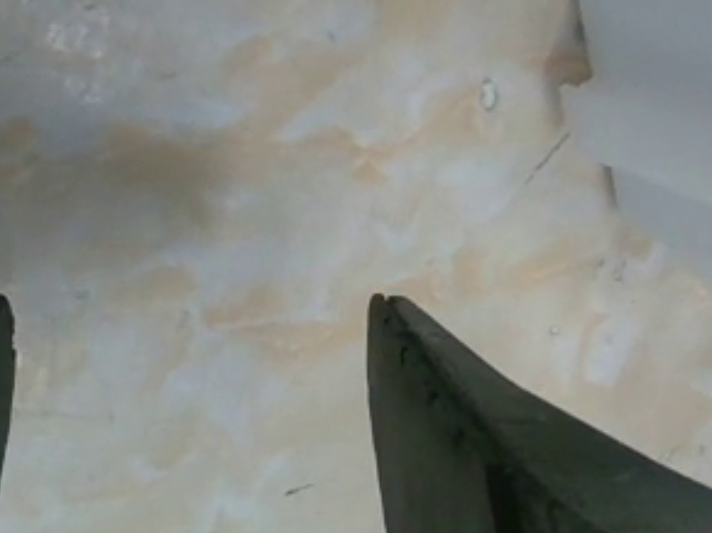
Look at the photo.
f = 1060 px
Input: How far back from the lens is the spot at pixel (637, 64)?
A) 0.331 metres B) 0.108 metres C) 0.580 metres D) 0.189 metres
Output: D)
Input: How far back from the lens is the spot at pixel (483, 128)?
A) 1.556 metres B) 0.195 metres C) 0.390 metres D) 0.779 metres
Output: B)
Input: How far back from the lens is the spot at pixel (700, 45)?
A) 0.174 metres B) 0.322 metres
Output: A)
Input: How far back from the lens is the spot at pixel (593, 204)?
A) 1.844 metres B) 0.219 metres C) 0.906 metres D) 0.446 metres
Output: B)
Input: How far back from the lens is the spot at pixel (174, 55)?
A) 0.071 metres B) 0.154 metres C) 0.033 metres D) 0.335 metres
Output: B)
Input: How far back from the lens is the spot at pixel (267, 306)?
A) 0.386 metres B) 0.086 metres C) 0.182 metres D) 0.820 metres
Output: C)
